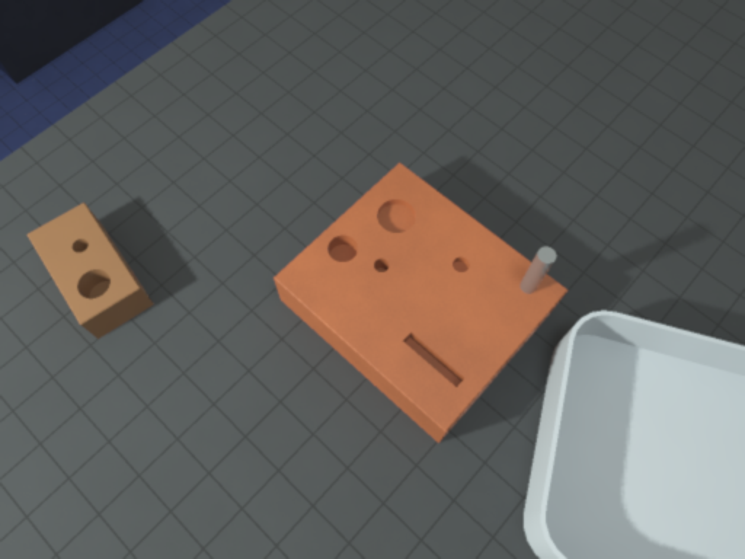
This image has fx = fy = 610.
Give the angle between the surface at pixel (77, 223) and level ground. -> Approx. 0°.
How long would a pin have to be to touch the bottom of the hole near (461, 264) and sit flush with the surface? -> Approx. 0.5 centimeters.
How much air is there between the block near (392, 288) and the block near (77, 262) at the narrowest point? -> Approx. 6.5 centimeters.
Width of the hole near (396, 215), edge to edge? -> Approx. 1.9 centimeters.
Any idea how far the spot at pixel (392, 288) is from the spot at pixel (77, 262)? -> Approx. 15.5 centimeters.
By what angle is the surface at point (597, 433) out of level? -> Approx. 0°.
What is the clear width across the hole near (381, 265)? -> Approx. 0.7 centimeters.
